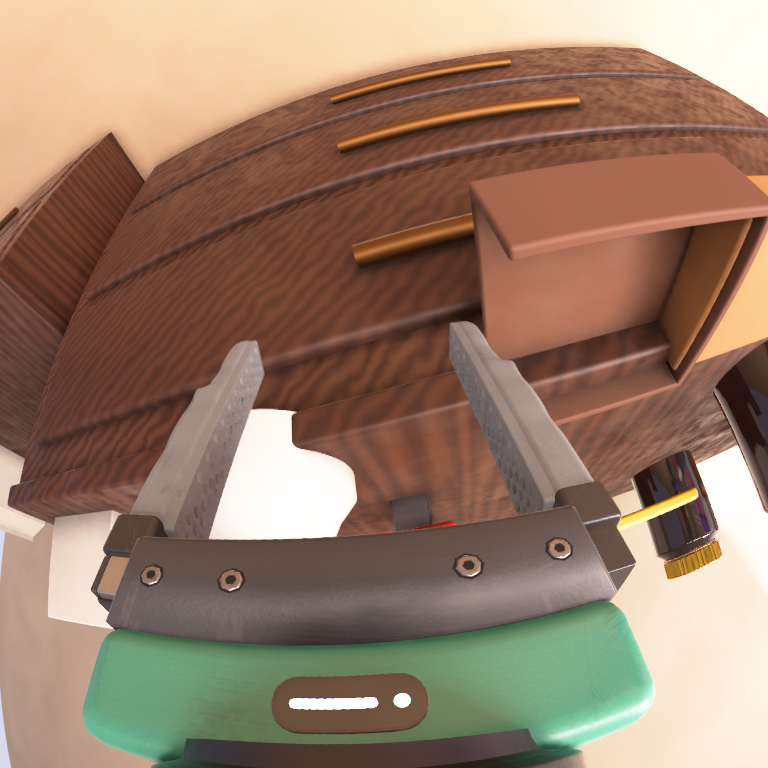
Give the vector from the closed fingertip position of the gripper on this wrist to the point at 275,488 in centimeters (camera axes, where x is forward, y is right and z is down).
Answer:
(8.9, -6.1, 8.6)

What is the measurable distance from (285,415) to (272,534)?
0.086m

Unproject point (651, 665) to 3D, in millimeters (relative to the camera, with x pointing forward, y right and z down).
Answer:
(611, 620, 652)

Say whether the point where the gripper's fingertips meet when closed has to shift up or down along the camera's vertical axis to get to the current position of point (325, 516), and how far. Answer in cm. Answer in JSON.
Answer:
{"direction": "down", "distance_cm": 11.3}

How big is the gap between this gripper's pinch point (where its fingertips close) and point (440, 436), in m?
0.145

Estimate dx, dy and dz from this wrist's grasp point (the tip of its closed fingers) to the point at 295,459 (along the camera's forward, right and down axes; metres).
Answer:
(0.101, -0.049, 0.067)

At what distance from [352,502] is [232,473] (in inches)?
4.18

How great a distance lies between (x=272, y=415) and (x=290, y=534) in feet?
0.282

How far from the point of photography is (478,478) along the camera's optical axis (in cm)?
39.3

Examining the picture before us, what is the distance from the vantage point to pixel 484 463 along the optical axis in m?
0.357

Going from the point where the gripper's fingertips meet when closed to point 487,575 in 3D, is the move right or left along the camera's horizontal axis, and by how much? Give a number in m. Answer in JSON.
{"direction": "right", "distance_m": 0.028}

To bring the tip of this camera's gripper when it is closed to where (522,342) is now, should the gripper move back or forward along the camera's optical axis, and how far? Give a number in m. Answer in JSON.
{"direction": "forward", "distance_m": 0.083}

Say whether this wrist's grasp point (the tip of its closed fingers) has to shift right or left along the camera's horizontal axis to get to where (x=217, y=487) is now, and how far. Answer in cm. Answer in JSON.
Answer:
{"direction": "left", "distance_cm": 3.5}

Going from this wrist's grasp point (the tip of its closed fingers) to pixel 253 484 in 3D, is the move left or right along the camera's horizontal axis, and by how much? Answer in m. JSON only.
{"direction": "left", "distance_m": 0.075}

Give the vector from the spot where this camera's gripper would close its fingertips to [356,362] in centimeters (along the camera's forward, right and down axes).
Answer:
(14.1, -0.9, -0.2)

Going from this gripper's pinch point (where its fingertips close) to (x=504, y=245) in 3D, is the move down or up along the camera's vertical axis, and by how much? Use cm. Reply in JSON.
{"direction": "up", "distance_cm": 3.4}

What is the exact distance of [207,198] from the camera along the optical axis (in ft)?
1.742

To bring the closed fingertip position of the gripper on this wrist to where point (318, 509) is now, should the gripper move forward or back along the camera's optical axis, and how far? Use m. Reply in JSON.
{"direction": "forward", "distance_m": 0.109}

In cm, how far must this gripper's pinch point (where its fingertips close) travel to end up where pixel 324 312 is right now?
16.9

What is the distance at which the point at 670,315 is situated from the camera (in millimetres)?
228
